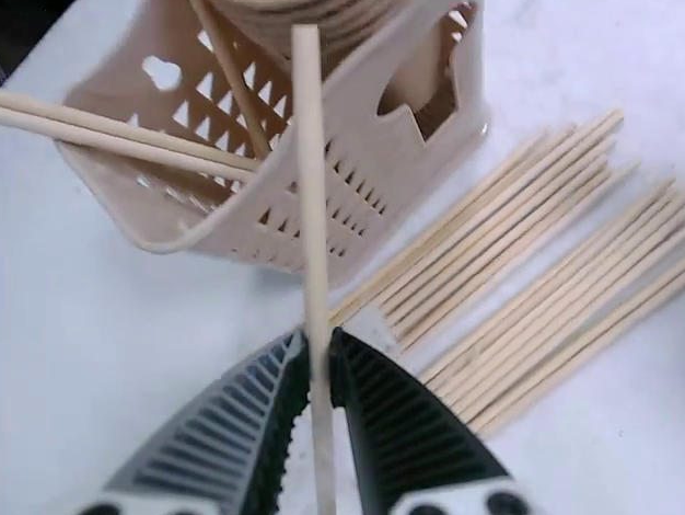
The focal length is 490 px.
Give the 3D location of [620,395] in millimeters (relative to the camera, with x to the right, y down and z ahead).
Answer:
(141, 69, 250)

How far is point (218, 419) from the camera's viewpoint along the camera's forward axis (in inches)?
3.66

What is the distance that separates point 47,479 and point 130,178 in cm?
27.6

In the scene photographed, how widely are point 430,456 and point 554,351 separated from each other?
0.202m

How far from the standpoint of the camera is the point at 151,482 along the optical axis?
0.256ft

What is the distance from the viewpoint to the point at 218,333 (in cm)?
32.7

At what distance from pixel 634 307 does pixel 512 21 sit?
177 mm

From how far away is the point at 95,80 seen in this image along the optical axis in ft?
0.699

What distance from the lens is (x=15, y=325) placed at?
38.4 cm

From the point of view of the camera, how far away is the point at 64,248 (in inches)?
14.99

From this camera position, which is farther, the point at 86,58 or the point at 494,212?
the point at 86,58

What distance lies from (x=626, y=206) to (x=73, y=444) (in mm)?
385

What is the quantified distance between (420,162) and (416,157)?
1.1 centimetres

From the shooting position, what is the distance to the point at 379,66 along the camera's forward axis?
159 millimetres

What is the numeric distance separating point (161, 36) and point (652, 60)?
25.4 centimetres

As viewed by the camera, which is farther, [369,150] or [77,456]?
[77,456]

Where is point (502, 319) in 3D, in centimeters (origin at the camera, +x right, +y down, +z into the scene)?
(8.9, 3.4, 27.3)

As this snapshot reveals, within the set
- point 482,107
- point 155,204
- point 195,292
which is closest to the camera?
point 155,204

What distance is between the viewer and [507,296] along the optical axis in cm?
27.4

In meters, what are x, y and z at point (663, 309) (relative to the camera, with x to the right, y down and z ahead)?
(0.162, 0.026, 0.250)

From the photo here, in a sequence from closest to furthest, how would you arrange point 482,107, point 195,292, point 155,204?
point 155,204 → point 482,107 → point 195,292

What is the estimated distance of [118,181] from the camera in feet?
0.616

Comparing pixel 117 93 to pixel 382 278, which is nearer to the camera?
pixel 117 93
